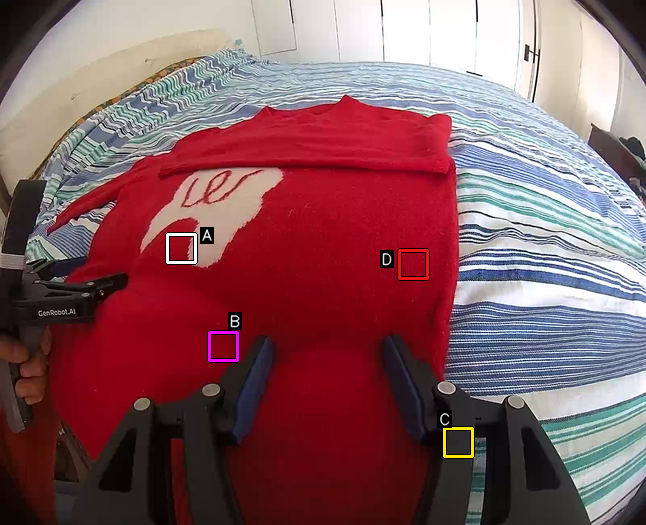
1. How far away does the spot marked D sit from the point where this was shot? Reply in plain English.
Measured from the camera, the spot marked D is 11.5 centimetres away.
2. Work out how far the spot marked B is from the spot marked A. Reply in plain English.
distance from the spot marked B to the spot marked A is roughly 7.2 centimetres
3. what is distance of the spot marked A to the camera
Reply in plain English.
Measured from the camera, the spot marked A is 13.4 centimetres away.
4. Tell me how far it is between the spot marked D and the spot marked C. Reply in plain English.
The Euclidean distance from the spot marked D to the spot marked C measures 8.4 centimetres.
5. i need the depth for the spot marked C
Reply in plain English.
Relative to the camera, the spot marked C sits at a depth of 4.7 centimetres.
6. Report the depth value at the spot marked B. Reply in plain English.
In this image, the depth of the spot marked B is roughly 10.3 centimetres.
